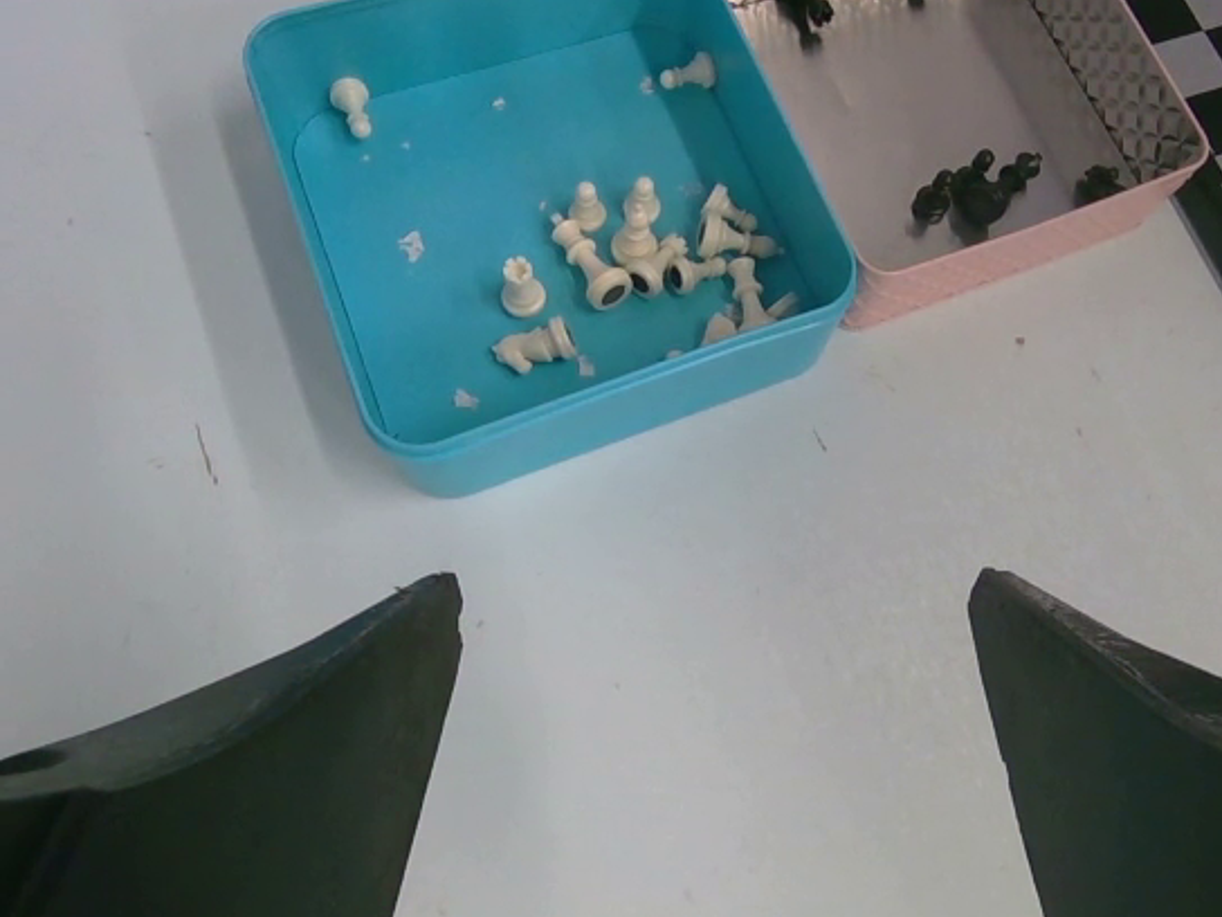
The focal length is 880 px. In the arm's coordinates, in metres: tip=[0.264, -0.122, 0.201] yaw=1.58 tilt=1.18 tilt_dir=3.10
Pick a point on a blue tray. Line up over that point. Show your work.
Blue tray: pixel (511, 70)
Where the gripper would land: (666, 668)
Offset right in the picture ≈ -0.074 m
Offset up in the picture ≈ 0.261 m
Picture right, in the arm's axes = (cos(yaw), sin(yaw)) = (cos(1.58), sin(1.58)) = (-0.009, 1.000)
Picture up, in the arm's axes = (-sin(yaw), cos(yaw)) = (-1.000, -0.009)
Move = offset right × picture right + offset up × picture up = -0.074 × (-0.009, 1.000) + 0.261 × (-1.000, -0.009) = (-0.260, -0.076) m
Target = tip + move = (0.264, -0.122) + (-0.260, -0.076) = (0.004, -0.198) m
Distance to move = √((-0.260)² + (-0.076)²) = 0.271 m
Lined up before moving (within 0.02 m)? 0.271 ≥ 0.02, so no
